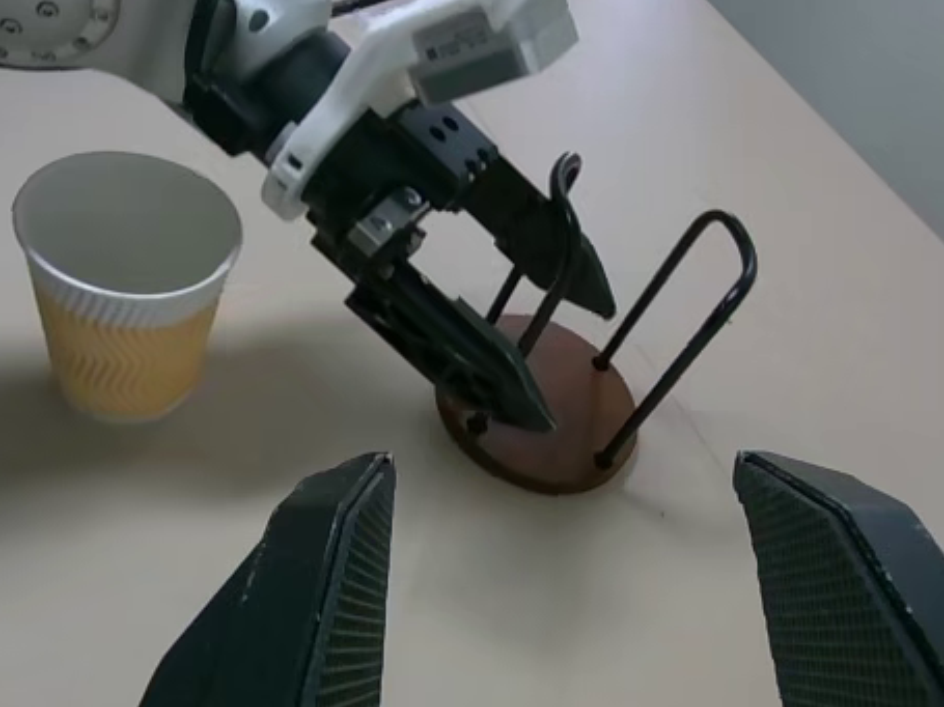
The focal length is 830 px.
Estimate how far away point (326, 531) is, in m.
0.078
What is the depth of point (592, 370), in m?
0.437
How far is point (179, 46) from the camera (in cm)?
26.4
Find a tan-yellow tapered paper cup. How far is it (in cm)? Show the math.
Pixel: (129, 237)
Edges: (128, 154), (128, 419)
Size in the image = 419 − 154 = 265 px
Actual size ≈ 10.2 cm
Depth = focal length × actual size / size in the image = 830 × 10.2 / 265 = 31.9 cm
